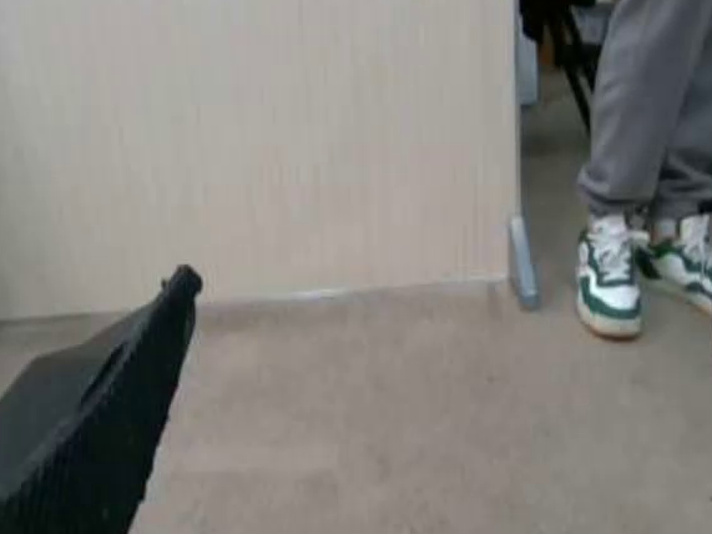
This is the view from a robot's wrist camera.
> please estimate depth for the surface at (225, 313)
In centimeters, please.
about 126.5 cm
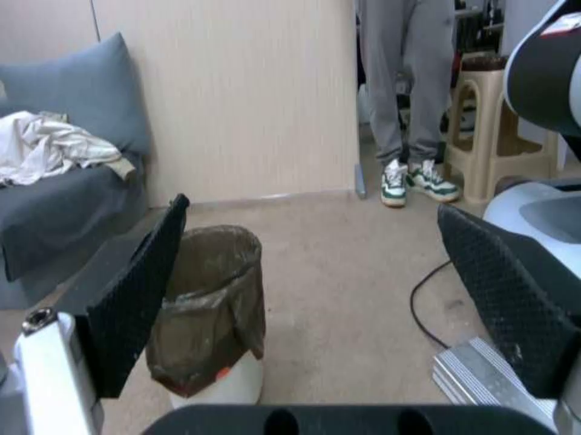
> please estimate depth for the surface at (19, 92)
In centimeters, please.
about 139.7 cm
